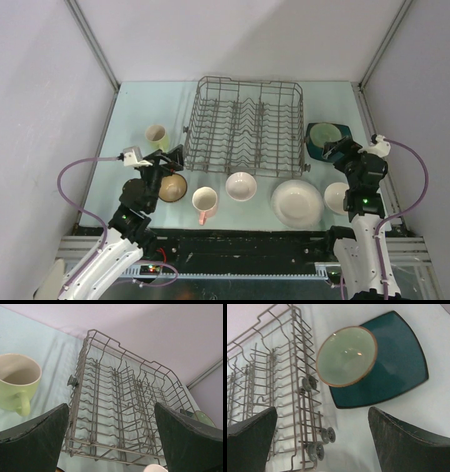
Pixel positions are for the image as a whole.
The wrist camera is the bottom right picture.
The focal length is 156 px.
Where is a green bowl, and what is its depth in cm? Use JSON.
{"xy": [346, 355], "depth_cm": 31.8}
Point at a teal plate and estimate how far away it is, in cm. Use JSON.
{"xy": [399, 365], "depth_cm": 28.0}
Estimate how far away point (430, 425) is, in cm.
24.3
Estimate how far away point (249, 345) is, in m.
0.612
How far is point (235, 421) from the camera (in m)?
0.497
